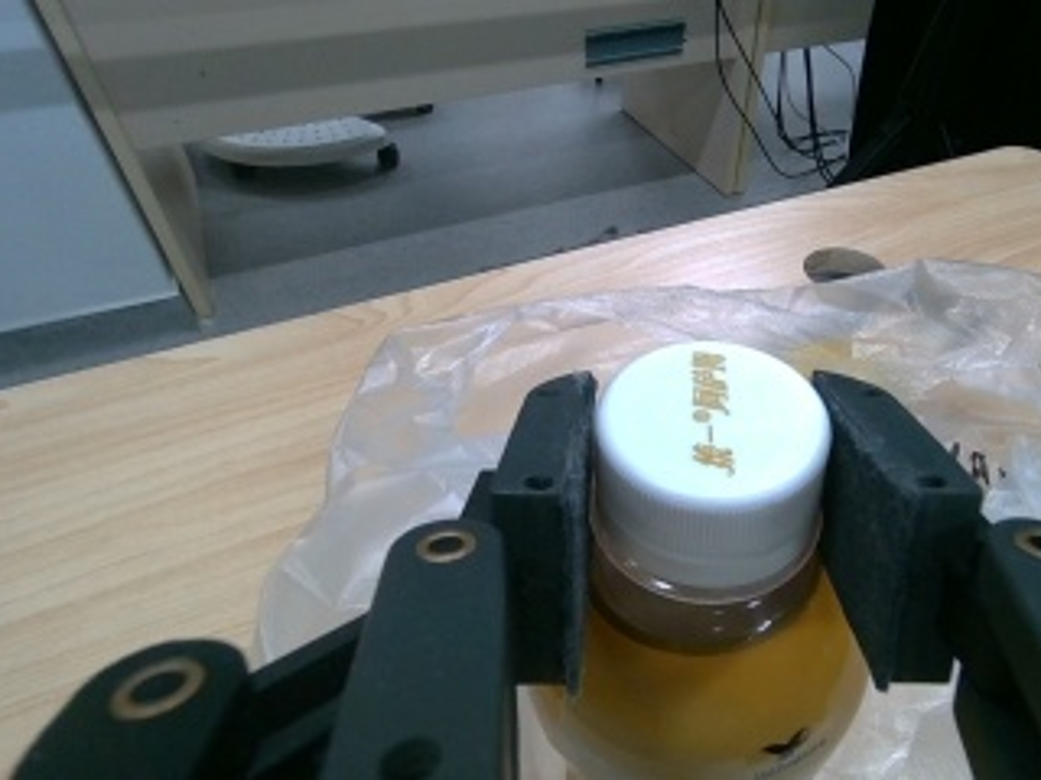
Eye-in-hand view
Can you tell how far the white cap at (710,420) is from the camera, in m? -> 0.093m.
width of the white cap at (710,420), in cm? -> 2.8cm.
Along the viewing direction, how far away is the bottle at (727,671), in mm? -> 91mm.
